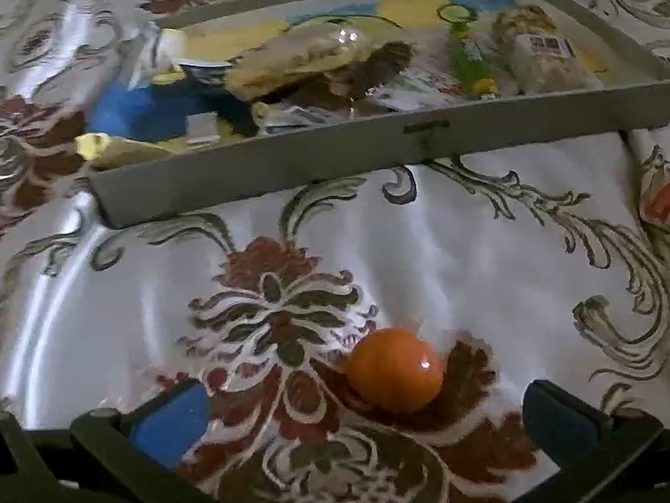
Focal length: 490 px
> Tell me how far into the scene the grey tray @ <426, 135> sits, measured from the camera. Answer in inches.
It's about 9.5 inches away.
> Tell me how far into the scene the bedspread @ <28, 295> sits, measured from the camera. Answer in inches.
It's about 6.0 inches away.
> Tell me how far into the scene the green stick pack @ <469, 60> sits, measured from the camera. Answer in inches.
It's about 11.5 inches away.
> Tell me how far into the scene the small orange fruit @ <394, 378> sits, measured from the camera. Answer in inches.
It's about 6.6 inches away.
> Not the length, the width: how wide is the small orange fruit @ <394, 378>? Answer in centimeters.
3.4 centimeters, roughly.
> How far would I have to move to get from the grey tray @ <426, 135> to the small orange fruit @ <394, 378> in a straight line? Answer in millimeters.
Just about 129 millimeters.
